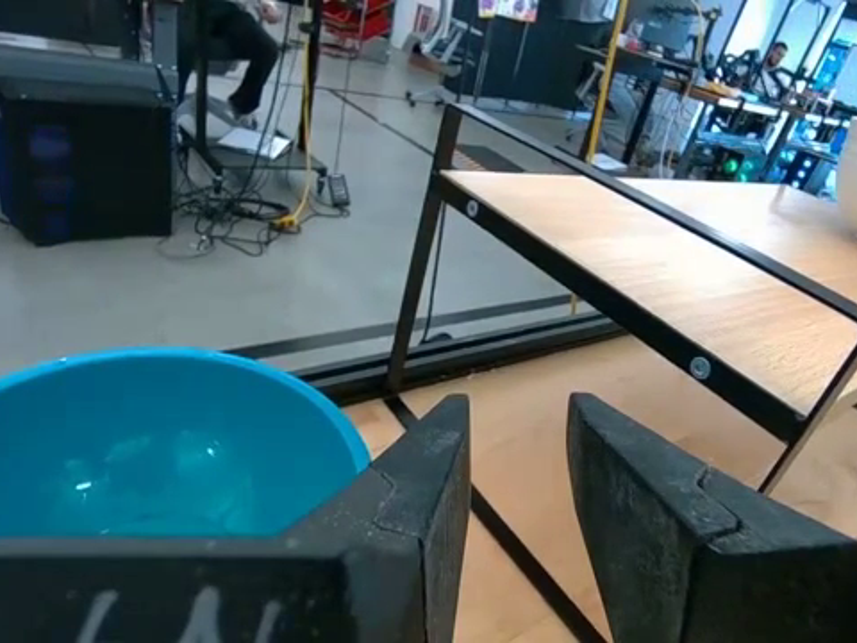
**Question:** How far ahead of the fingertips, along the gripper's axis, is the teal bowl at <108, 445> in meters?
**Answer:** 0.111 m

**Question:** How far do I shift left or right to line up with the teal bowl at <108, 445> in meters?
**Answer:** left: 0.162 m

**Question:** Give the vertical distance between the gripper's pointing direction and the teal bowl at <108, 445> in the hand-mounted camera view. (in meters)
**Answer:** down: 0.073 m

